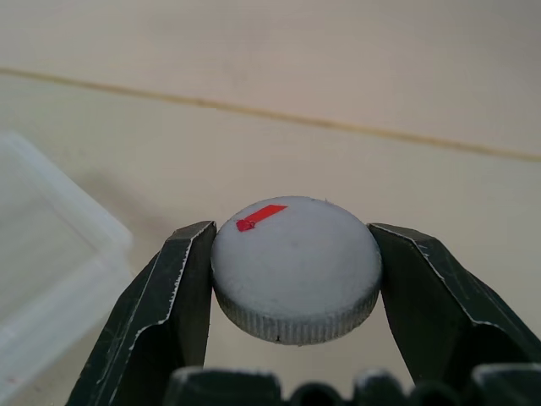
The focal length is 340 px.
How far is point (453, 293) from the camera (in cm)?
6.3
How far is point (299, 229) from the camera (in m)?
0.093
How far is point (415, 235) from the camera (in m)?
0.083
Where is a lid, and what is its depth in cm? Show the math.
Pixel: (295, 267)
Edge pixels: (212, 271), (381, 271)
Apparent span = 381 - 212 = 169 px
Real span ≈ 4.3 cm
Distance = focal length · real span / apparent span = 340 · 4.3 / 169 = 8.7 cm
